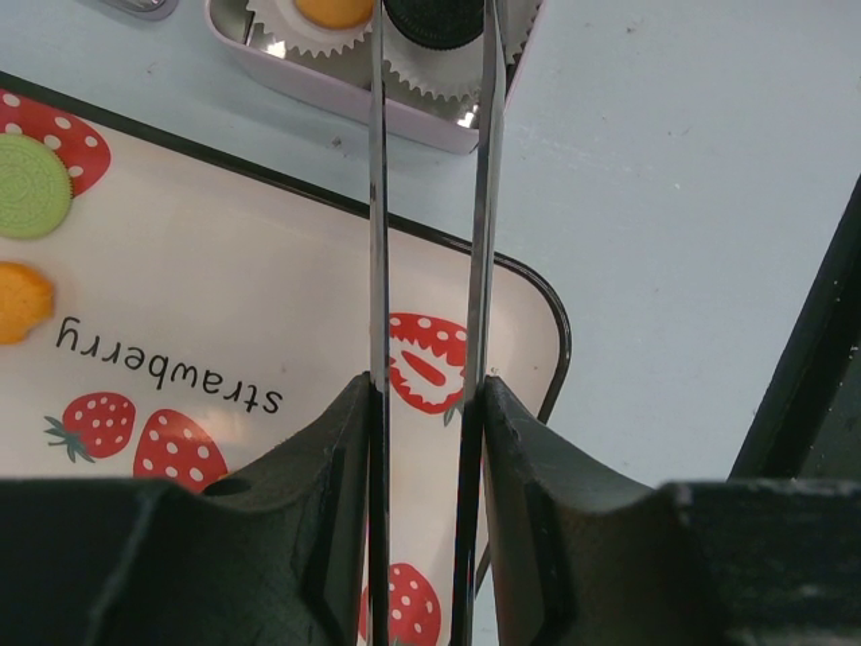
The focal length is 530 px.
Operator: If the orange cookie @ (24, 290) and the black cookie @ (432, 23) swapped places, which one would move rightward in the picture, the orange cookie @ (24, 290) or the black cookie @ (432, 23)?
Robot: the orange cookie
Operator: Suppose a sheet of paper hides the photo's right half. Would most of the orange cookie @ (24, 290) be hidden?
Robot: no
